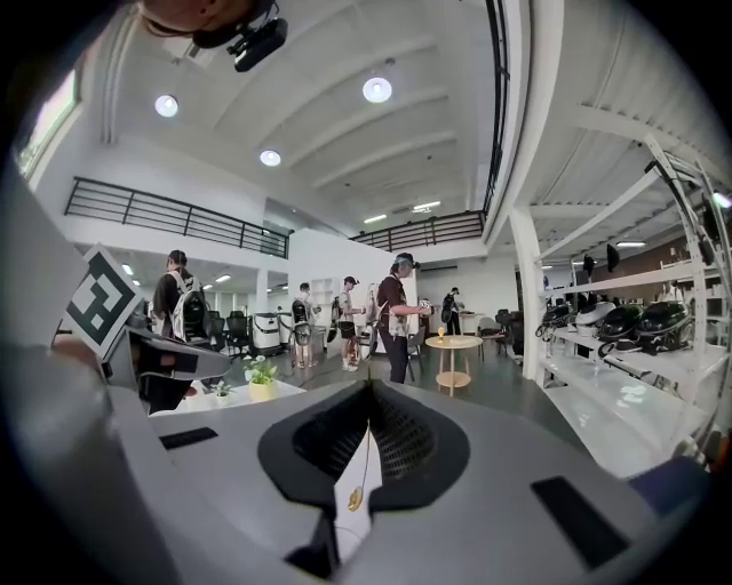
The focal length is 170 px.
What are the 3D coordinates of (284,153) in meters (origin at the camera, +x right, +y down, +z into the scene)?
(-3.323, -5.454, 5.266)

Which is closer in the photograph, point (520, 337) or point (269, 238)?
point (520, 337)

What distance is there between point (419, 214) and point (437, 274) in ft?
15.265

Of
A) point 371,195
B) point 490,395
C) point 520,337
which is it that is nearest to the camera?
point 490,395

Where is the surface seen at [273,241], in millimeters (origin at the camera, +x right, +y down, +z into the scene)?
(-3681, -1990, 6039)

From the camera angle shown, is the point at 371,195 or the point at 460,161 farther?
the point at 371,195

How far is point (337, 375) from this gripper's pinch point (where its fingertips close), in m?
3.537

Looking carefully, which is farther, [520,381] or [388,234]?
[388,234]

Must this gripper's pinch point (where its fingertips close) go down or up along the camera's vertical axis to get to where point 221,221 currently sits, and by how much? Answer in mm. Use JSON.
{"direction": "up", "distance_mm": 2299}

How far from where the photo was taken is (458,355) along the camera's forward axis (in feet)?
12.468

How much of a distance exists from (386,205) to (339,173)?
127.65 inches

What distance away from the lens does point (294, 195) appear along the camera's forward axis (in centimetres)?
675.1

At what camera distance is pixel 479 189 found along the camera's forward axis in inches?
262.31

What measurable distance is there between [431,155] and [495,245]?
15.036 ft

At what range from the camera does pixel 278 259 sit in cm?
591.0

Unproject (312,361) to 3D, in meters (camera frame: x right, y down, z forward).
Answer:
(-1.377, 1.669, 3.942)

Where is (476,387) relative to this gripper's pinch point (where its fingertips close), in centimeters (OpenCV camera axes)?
(162.8, 138.7, 208.5)

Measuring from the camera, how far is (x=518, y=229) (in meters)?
2.174

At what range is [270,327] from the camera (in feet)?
15.171

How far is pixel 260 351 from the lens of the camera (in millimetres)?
4238

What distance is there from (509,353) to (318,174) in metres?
9.362

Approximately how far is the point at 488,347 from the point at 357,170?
828.3 centimetres

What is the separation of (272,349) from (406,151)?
333.43 inches

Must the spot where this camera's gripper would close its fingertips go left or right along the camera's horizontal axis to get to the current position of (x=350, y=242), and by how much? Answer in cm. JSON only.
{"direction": "left", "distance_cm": 55.8}

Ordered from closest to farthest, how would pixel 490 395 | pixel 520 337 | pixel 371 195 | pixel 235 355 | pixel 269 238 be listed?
pixel 490 395, pixel 520 337, pixel 235 355, pixel 269 238, pixel 371 195

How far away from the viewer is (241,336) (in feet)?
13.719

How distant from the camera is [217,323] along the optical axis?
3.322 m
